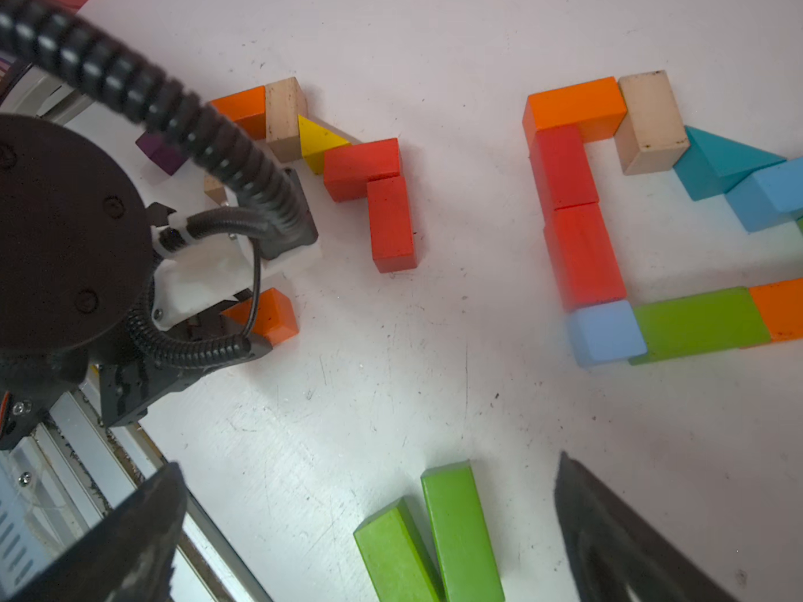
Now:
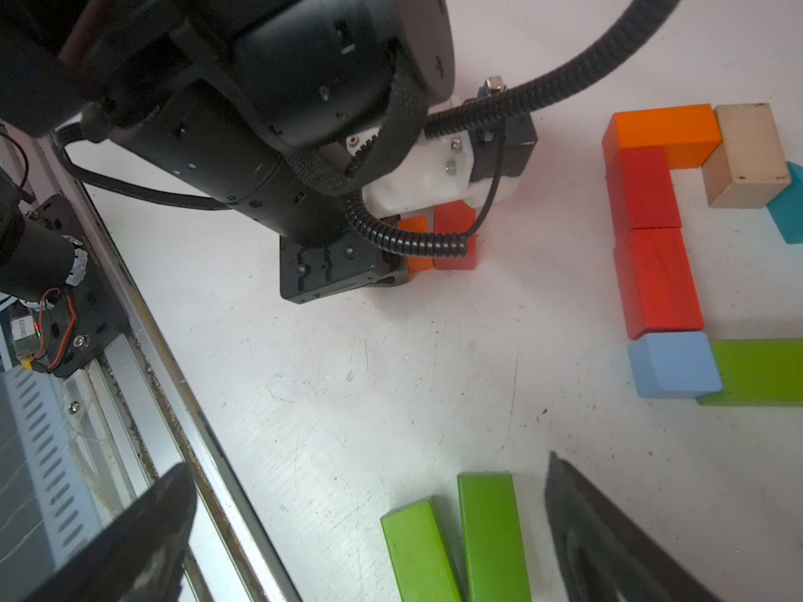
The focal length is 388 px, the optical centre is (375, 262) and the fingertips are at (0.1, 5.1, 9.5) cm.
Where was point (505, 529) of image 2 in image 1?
[471, 518]
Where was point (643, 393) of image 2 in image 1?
[582, 363]
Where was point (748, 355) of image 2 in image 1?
[667, 315]
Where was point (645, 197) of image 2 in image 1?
[564, 176]
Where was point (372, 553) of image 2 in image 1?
[352, 564]
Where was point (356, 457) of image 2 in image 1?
[325, 473]
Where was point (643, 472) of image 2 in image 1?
[589, 437]
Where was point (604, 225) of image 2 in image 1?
[533, 205]
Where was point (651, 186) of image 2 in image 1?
[569, 164]
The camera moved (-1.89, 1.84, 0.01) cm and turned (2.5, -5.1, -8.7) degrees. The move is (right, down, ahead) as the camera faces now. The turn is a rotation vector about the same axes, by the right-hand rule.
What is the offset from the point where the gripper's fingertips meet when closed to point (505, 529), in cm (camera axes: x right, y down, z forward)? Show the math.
In image 1: (471, 518)
Lens distortion: small
Corrected for the turn = (471, 518) rotated by (-2.5, 5.1, 8.7) degrees = (468, 564)
Shift in x = 468 - 505 = -37 px
Pixels from centre = 468 - 375 = 93 px
Depth = (focal length * move right - pixels from centre * move ahead) / shift = (388 * (-1.89) - 93 * 0.01) / (-37) = (-733.32 - 0.93) / (-37) = -734.25 / (-37) = 19.8 cm
Right of the camera: about 6.7 cm
Down from the camera: about 12.7 cm
From the fingertips = (right, down, depth) - fingertips = (6.7, 12.7, 19.8) - (0.1, 5.1, 9.5) = (6.6, 7.6, 10.3) cm
If I closed now, would that point be between the fingertips? no
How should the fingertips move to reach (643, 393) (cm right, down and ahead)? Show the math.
In image 1: (582, 363)
Lens distortion: small
Corrected for the turn = (582, 363) rotated by (-2.5, 5.1, 8.7) degrees = (611, 422)
Shift in x = 611 - 643 = -32 px
Pixels from centre = 611 - 375 = 236 px
Depth = (focal length * move right - pixels from centre * move ahead) / shift = (388 * (-1.89) - 236 * 0.01) / (-32) = (-733.32 - 2.36) / (-32) = -735.68 / (-32) = 23.0 cm
Right of the camera: about 15.9 cm
Down from the camera: about 7.3 cm
From the fingertips = (right, down, depth) - fingertips = (15.9, 7.3, 23.0) - (0.1, 5.1, 9.5) = (15.8, 2.2, 13.5) cm
If I closed now, would that point be between the fingertips? no
